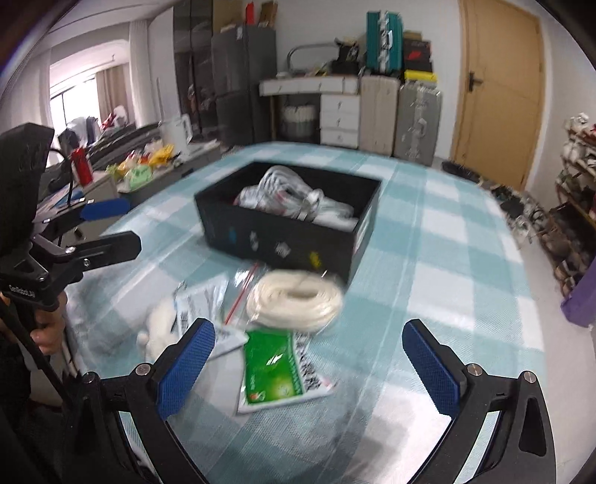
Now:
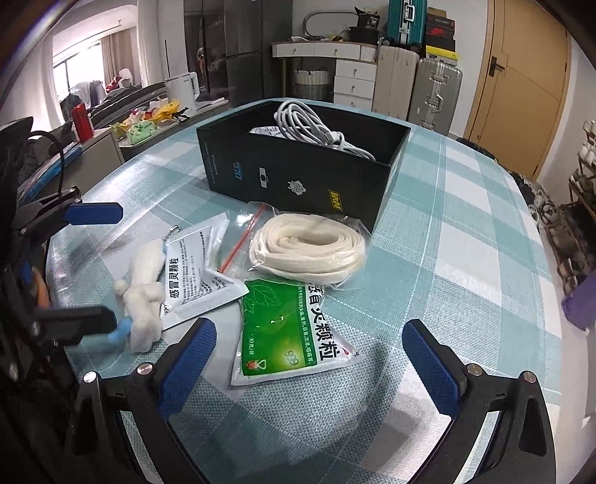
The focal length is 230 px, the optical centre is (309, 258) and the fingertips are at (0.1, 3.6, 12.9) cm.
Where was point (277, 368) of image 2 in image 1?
[273, 398]
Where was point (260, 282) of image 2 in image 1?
[257, 332]
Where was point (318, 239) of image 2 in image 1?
[302, 295]
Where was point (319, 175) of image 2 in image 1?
[300, 238]
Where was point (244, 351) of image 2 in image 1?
[247, 386]
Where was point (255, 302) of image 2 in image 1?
[254, 348]
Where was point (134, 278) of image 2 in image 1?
[151, 330]
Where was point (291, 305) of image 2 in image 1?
[282, 349]
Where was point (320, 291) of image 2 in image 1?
[305, 336]
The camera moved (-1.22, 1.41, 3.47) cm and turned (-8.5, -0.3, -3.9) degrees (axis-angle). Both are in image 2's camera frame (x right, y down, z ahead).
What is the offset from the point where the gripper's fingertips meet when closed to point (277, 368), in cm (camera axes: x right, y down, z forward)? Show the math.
Same point in image 1: (273, 398)
Lens distortion: too large to triangulate
Estimated depth ≈ 10.7 cm
Right of the camera ≈ -1.6 cm
Down from the camera ≈ 5.6 cm
From the fingertips = (right, down, depth) - fingertips = (-1.6, 5.6, 10.7) - (0.1, 3.6, 12.9) = (-1.7, 2.0, -2.2) cm
Would closing now pinch that exact spot? maybe
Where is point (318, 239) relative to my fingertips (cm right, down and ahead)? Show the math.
Same point in image 1: (302, 295)
Lens distortion: small
With the camera's turn undone = (302, 295) rotated by (8.5, 0.3, 3.9) degrees = (302, 260)
Disparity in y = 260 - 239 = 21 px
Pixels from centre = 260 - 258 = 2 px
Depth = (focal length × move down - pixels from centre × move ahead) / disparity = (230 × 1.41 - 2 × 3.47) / 21 = (324.3 - 6.94) / 21 = 317.36 / 21 = 15.1 cm
Right of the camera = (x - centre x) × depth / focal length = (318 - 309) × 15.1 / 230 = 0.6 cm
Down from the camera = (y - centre y) × depth / focal length = (239 - 258) × 15.1 / 230 = -1.2 cm
From the fingertips = (right, down, depth) - fingertips = (0.6, -1.2, 15.1) - (0.1, 3.6, 12.9) = (0.5, -4.8, 2.2) cm
Would closing now pinch that exact spot? no
